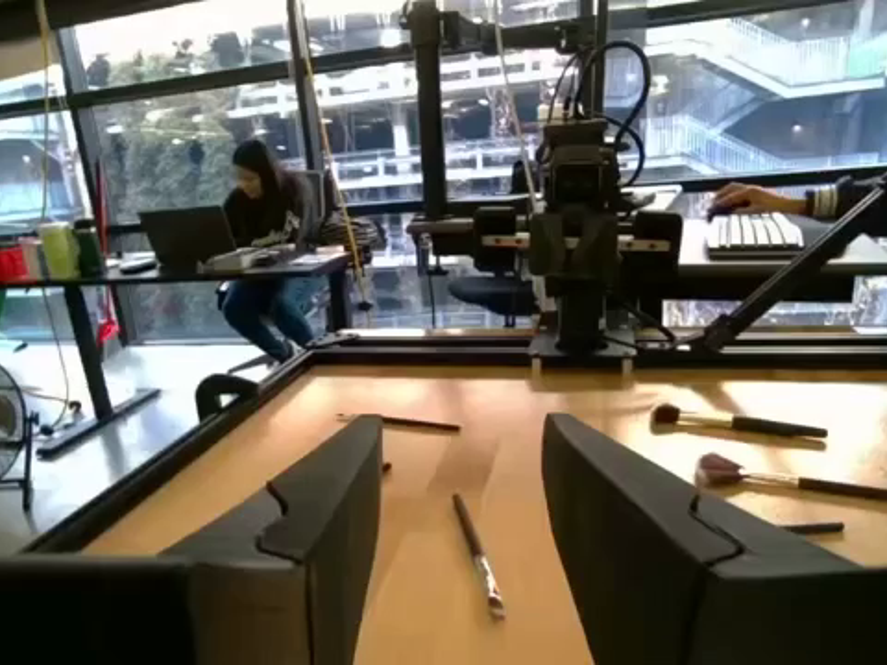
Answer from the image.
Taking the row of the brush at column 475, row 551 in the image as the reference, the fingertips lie above it.
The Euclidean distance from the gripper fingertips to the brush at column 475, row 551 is 31.6 cm.
